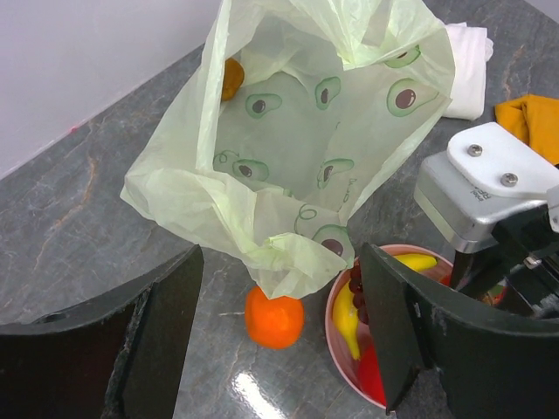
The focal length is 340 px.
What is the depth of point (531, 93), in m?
0.555
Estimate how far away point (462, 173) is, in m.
0.144
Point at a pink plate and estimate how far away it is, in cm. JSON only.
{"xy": [342, 358], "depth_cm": 41.3}
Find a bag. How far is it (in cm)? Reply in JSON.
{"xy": [258, 176], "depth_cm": 50.4}
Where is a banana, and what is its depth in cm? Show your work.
Pixel: (344, 313)
Edges: (341, 290), (351, 356)
Apparent size = √((351 - 341)² + (356 - 290)²) = 67 px
Real size ≈ 8.0 cm
Distance = focal length × real size / apparent size = 340 × 8.0 / 67 = 40.6 cm
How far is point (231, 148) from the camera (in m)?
0.521
